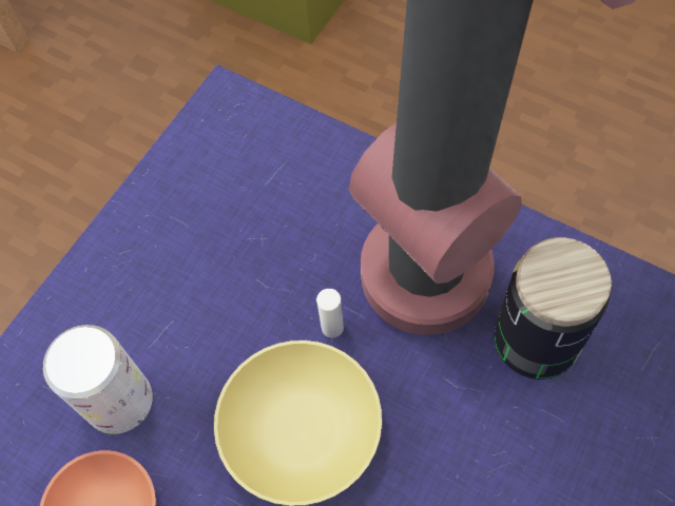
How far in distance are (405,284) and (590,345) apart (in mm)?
194

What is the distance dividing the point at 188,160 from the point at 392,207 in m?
0.335

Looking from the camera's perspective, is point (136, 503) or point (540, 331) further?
point (136, 503)

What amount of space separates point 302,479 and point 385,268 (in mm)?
217

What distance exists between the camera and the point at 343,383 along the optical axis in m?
0.821

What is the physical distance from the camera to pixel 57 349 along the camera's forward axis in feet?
2.407

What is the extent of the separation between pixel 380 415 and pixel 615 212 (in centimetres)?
127.4

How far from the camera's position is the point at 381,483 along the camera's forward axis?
0.791 m

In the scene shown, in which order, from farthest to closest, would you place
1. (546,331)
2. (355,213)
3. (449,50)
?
(355,213) > (546,331) > (449,50)

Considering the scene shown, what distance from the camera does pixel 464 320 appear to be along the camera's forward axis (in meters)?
0.843

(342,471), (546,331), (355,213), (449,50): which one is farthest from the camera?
(355,213)

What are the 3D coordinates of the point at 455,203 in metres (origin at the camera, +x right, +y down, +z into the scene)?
(0.093, -0.039, 0.679)

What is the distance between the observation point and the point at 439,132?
1.958 feet

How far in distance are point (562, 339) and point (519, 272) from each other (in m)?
0.070

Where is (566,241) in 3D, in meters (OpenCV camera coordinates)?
(0.196, -0.009, 0.728)

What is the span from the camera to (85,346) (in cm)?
73.4

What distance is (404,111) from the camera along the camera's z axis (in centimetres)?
60.9

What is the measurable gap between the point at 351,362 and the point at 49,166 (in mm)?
1422

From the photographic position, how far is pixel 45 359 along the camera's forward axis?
73.1 centimetres

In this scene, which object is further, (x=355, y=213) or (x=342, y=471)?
(x=355, y=213)

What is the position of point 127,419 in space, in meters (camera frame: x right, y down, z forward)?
(-0.194, 0.153, 0.795)

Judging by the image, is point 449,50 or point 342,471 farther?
point 342,471

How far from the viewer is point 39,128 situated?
6.775ft
